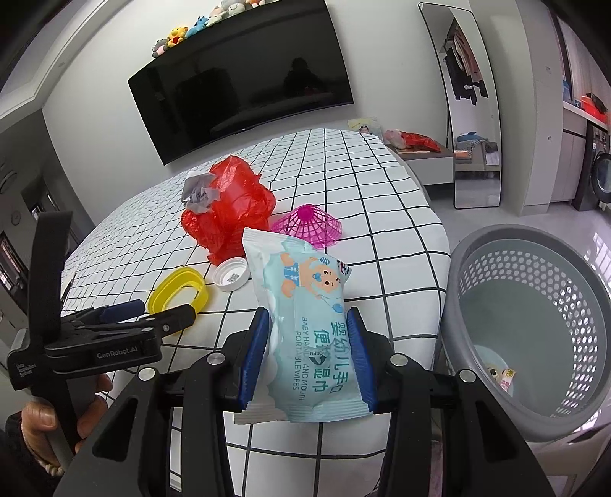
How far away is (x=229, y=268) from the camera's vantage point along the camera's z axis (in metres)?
0.247

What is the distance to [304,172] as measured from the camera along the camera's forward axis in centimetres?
39.9

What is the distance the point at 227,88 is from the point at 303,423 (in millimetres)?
1595

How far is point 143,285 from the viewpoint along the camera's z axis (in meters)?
0.280

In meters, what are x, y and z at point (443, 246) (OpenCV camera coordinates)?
(0.129, -0.013, 0.197)

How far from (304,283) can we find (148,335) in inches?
3.80

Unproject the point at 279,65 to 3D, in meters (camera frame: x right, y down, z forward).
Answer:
(-0.159, -1.138, 1.013)

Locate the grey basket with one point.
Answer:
(535,333)

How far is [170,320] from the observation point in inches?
5.76

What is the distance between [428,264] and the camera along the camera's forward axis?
0.605 feet

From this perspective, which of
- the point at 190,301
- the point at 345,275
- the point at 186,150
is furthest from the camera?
the point at 186,150

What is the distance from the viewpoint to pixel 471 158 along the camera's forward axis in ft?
3.779

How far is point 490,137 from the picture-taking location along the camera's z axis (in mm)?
1030

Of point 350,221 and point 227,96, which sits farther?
point 227,96

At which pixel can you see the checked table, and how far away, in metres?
[382, 214], 0.251 metres

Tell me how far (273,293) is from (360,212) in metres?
0.186

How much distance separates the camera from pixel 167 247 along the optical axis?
0.340m

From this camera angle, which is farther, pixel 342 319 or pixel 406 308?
pixel 406 308

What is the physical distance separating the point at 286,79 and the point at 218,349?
1454 mm
